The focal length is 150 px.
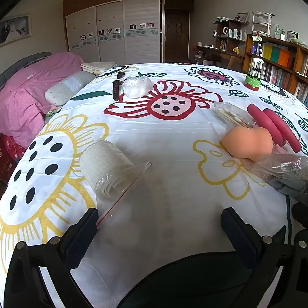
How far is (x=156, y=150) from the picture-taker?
156 mm

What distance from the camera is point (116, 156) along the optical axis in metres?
0.108

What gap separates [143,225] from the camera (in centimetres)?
10.2

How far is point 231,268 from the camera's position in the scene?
0.071 metres

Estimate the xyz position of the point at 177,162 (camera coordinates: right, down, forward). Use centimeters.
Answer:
(2.3, 0.8, 14.3)

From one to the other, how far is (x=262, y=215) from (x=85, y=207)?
0.528 ft

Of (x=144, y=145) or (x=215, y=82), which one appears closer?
(x=144, y=145)

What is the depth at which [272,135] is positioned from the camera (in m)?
0.139

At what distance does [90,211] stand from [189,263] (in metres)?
0.083

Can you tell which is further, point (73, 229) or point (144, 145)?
point (144, 145)

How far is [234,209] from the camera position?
106mm

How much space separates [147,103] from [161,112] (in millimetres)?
35

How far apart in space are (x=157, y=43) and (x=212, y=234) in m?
3.688

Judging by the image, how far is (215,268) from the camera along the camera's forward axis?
7.4 cm

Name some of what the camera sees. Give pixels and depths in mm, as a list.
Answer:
- white bandage roll (106, 166): 100 mm
- orange sponge (248, 144): 120 mm
- watch (116, 88): 260 mm

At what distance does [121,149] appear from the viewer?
0.159 m

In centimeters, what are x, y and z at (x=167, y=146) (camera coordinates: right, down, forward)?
(1.5, -0.8, 15.8)

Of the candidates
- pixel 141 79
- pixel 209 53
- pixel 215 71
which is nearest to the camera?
pixel 141 79
